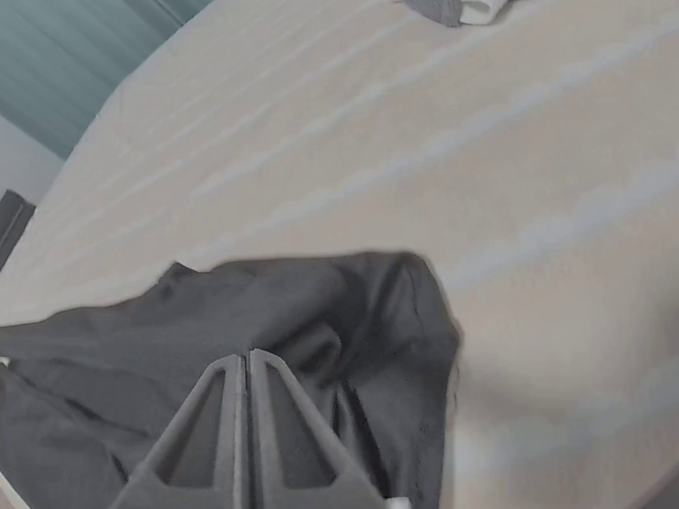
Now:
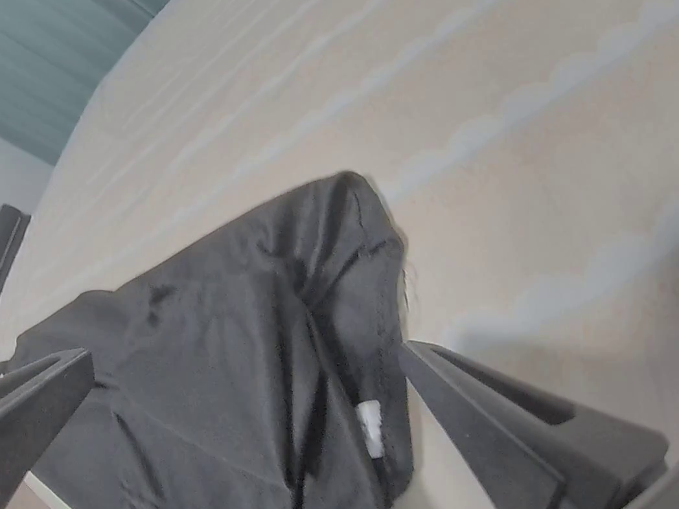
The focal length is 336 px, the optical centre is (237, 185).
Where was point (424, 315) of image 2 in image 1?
[472, 416]
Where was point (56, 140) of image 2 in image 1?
[69, 135]
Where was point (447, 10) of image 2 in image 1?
[520, 81]
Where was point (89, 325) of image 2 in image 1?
[90, 345]
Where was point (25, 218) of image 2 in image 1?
[28, 208]
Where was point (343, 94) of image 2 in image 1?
[400, 155]
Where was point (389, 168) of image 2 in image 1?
[450, 252]
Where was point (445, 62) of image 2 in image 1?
[517, 141]
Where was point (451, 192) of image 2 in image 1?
[516, 291]
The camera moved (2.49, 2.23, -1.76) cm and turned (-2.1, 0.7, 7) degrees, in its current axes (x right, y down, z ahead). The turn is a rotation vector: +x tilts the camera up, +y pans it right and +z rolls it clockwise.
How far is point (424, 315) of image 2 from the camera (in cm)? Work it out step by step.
Same point in image 1: (472, 416)
Lens distortion: too large to triangulate
Depth by eye ≈ 11.6 cm
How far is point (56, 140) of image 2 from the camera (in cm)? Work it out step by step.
Same point in image 1: (69, 135)
Lens distortion: too large to triangulate
Depth by eye ≈ 232.5 cm
